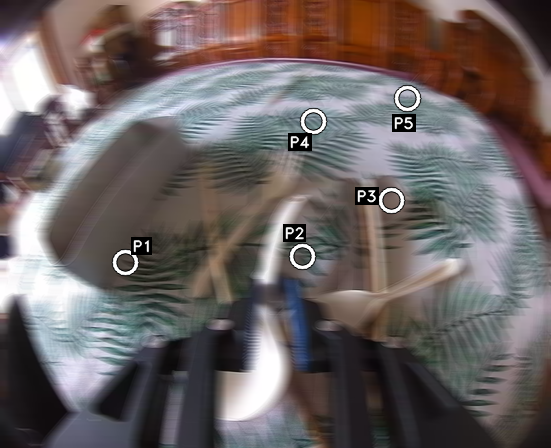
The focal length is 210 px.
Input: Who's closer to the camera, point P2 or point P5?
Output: point P2
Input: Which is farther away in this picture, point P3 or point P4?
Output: point P4
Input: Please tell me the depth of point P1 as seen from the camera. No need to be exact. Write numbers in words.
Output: seventeen centimetres
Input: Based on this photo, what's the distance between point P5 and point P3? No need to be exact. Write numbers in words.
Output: thirty-three centimetres
